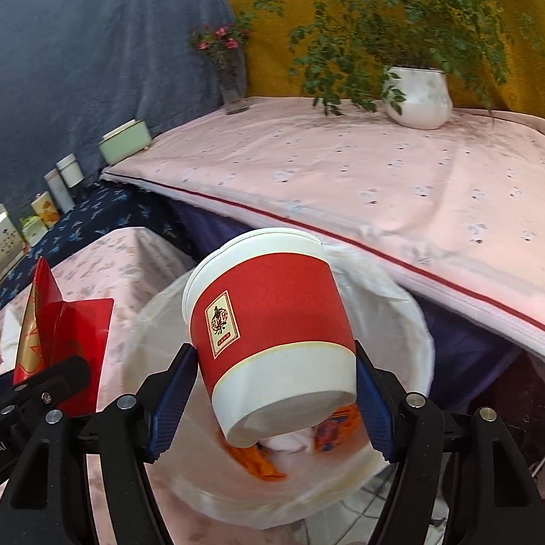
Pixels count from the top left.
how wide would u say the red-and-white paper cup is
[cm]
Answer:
6.2 cm
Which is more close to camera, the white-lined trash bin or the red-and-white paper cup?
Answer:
The red-and-white paper cup
